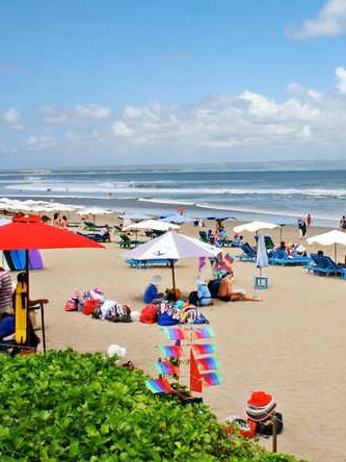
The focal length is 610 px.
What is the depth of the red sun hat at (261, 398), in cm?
701.2
